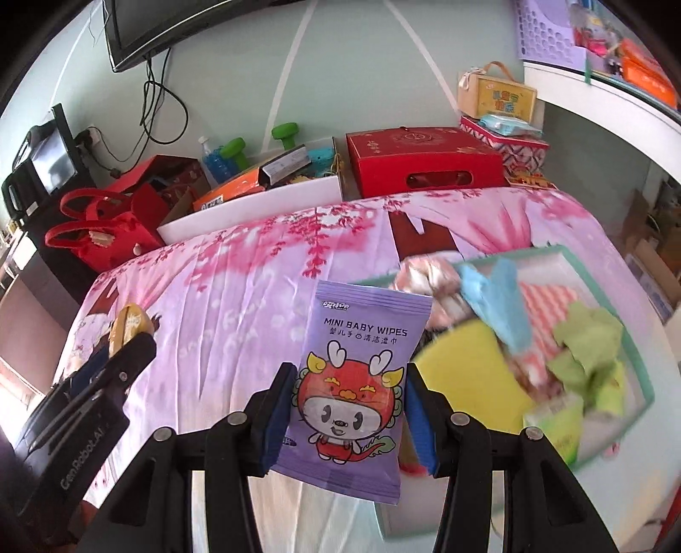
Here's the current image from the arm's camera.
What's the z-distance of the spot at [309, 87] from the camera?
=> Around 51.8 cm
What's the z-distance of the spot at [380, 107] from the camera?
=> Around 57.4 cm
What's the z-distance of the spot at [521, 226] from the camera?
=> Around 32.4 cm
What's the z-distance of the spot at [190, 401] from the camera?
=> Around 22.9 cm
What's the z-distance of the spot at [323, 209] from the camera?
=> Around 42.8 cm
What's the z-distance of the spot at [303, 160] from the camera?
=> Around 52.4 cm
